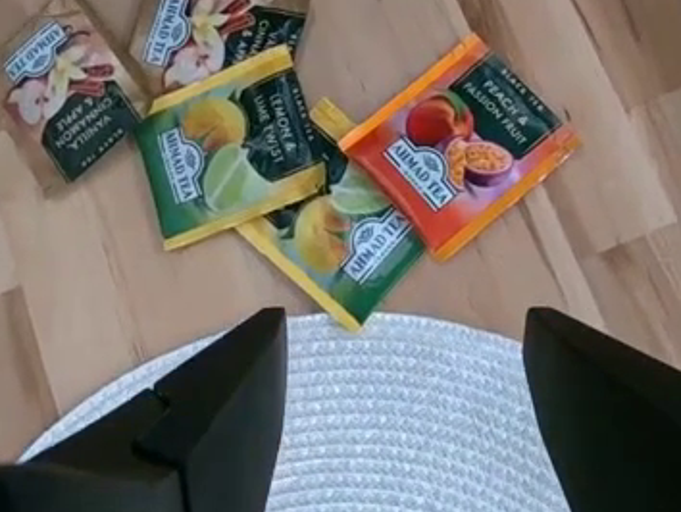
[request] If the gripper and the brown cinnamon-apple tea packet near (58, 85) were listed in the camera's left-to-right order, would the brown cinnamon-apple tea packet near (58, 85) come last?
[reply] No
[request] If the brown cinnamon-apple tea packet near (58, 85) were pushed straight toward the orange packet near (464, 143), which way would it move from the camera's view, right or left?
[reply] Right
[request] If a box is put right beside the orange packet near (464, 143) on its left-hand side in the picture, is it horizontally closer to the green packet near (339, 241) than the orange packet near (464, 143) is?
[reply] Yes
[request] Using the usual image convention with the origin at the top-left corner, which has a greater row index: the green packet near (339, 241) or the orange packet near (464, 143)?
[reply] The green packet
